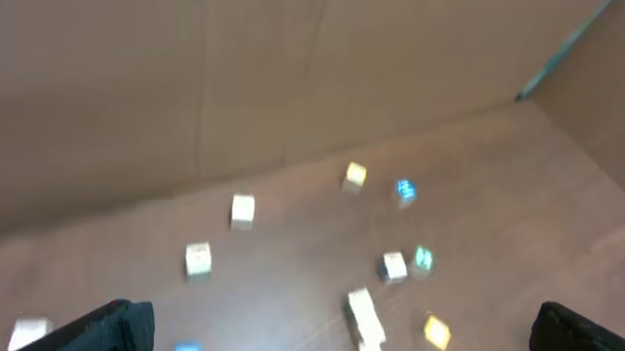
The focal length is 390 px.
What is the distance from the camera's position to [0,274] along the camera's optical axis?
18.54 inches

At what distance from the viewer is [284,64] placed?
1.621ft

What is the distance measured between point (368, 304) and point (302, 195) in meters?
0.211

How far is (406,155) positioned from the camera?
0.761 meters

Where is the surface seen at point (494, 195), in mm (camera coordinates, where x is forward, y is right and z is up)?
(750, 362, -40)

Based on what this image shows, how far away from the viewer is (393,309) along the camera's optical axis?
55.6cm

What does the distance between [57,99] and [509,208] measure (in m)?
0.741

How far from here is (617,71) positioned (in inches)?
31.94

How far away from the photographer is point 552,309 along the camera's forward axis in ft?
0.276

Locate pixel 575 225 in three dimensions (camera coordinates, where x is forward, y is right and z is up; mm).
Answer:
(753, 536, -101)

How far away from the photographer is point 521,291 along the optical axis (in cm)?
62.6

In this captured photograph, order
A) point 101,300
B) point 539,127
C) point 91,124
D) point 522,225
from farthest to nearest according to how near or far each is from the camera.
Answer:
point 539,127 → point 522,225 → point 101,300 → point 91,124

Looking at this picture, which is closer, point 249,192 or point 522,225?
point 249,192

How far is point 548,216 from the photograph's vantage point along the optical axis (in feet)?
2.455

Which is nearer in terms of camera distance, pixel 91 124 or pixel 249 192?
pixel 91 124

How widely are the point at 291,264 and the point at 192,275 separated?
139 millimetres

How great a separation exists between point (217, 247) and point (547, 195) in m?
0.676

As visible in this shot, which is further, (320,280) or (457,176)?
(457,176)

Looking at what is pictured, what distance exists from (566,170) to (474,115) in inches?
9.54

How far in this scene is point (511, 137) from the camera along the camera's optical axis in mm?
879

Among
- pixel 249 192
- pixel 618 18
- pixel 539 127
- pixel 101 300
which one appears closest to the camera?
pixel 101 300

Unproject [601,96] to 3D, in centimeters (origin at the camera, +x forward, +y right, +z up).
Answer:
(85.2, 66.2, 18.2)

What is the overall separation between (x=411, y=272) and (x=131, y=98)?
1.510 feet
